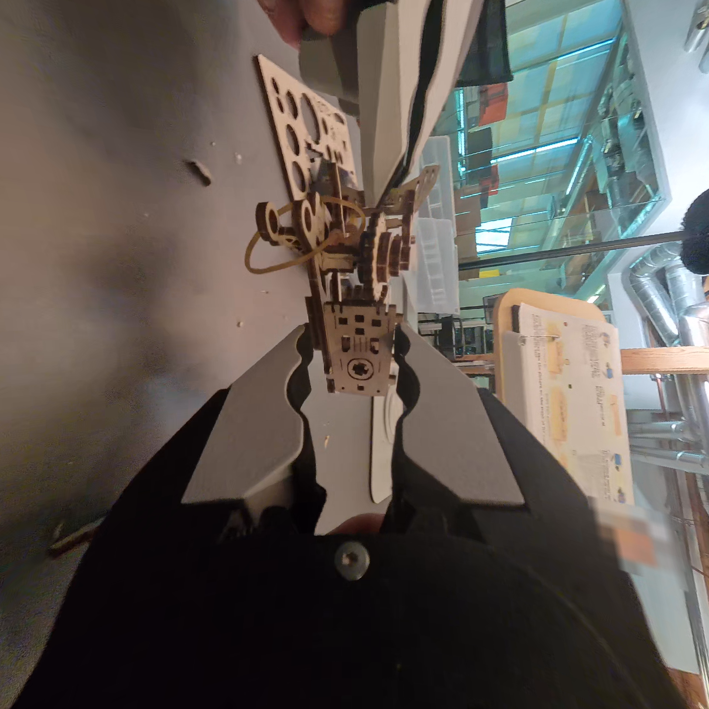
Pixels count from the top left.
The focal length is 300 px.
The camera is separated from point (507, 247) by 4.90 m.
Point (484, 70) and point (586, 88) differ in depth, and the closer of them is point (484, 70).
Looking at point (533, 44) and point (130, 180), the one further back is point (533, 44).
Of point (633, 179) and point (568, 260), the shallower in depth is point (633, 179).
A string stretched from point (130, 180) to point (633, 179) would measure 5.31 m.
